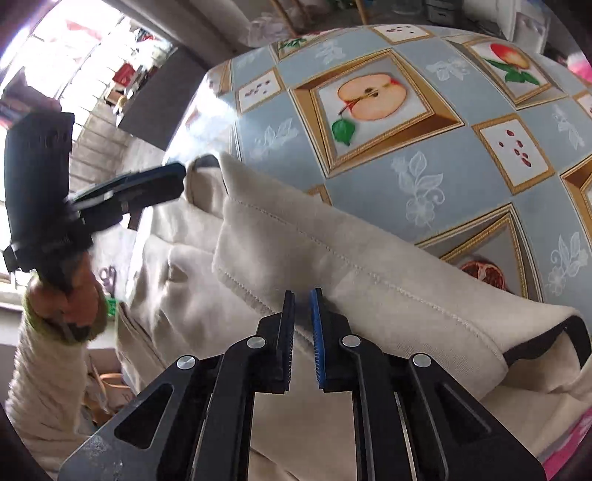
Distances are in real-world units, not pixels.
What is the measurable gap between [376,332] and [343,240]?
0.183ft

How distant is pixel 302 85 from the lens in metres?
0.210

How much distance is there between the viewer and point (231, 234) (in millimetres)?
159

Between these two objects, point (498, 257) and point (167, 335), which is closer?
point (498, 257)

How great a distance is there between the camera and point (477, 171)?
0.129 m

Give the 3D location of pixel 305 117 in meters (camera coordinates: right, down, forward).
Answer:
(0.003, -0.123, 0.199)

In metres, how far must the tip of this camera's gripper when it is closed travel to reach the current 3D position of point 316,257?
0.029

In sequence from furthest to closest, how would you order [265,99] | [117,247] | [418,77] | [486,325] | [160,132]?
[117,247]
[160,132]
[265,99]
[418,77]
[486,325]

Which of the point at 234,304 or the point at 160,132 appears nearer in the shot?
the point at 234,304

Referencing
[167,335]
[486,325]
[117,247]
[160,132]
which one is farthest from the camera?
[117,247]

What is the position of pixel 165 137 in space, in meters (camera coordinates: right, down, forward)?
(-0.841, -0.648, 1.104)

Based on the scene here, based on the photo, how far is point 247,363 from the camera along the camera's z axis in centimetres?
6.5

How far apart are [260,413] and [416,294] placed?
0.153 metres

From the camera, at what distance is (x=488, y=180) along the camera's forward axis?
12.4 centimetres

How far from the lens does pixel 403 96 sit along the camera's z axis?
0.162 metres

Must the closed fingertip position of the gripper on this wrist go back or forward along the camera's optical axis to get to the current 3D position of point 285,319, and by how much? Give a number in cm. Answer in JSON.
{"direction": "back", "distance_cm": 3.8}

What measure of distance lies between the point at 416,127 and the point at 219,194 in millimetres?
191

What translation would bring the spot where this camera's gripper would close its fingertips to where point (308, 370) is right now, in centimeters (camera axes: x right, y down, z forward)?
(0.3, 5.2, 1.2)

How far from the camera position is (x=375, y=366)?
62 millimetres

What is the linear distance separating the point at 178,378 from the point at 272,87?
29.0cm

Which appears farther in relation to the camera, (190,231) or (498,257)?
(190,231)

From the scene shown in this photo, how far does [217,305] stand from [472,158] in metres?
0.244

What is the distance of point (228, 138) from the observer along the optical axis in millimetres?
238

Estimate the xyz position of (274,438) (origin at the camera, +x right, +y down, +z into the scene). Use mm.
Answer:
(-23, 159, 134)

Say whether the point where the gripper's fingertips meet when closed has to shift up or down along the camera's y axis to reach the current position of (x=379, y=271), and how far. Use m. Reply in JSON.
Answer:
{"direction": "up", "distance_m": 0.021}

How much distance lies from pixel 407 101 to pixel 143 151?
1.921m

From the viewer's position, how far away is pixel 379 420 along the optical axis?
42 mm
